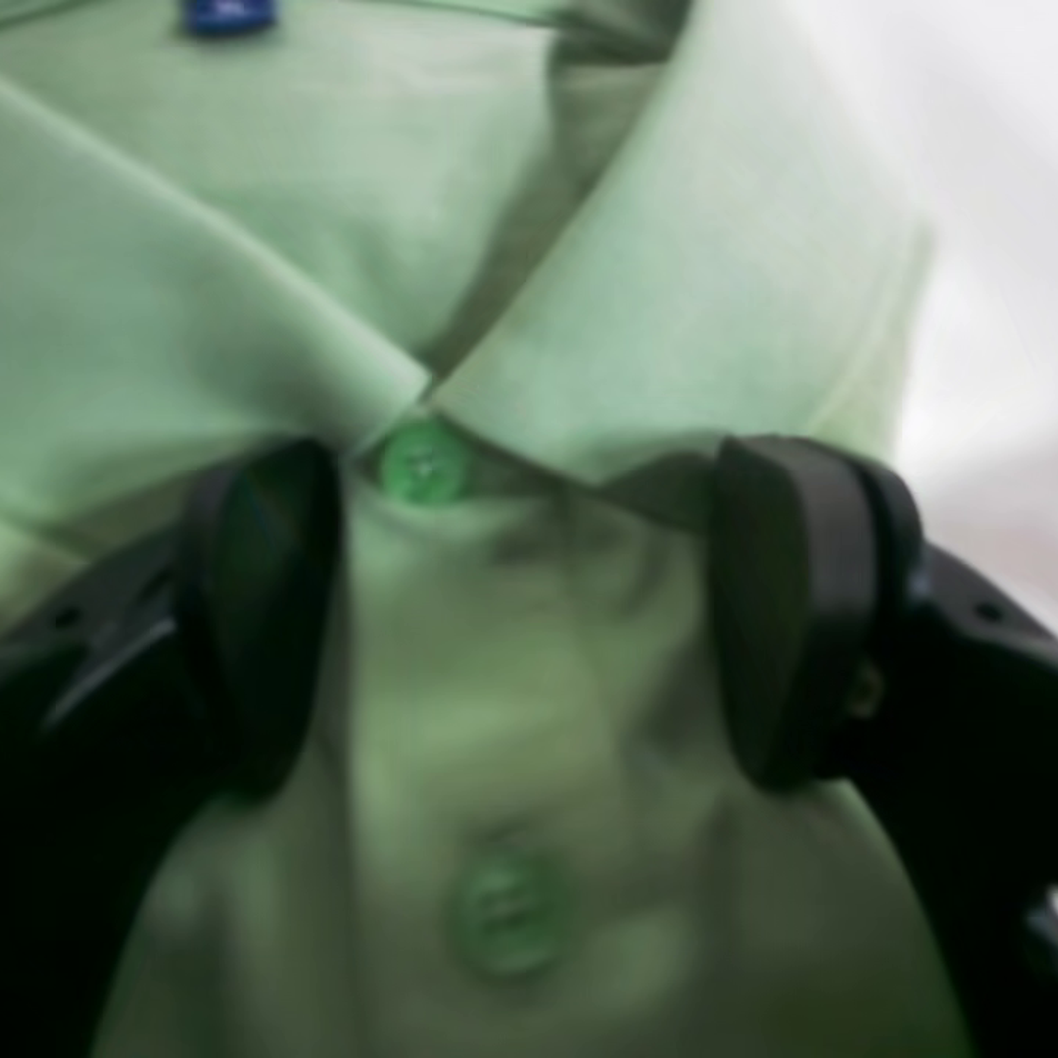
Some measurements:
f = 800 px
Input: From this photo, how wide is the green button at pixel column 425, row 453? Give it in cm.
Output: It's about 1.2 cm across.
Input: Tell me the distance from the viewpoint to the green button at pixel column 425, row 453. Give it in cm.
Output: It's about 10.5 cm away.
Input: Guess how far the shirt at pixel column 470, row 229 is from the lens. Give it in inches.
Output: That's 4.4 in.
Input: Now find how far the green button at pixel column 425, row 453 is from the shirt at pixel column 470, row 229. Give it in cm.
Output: It's about 3.3 cm.
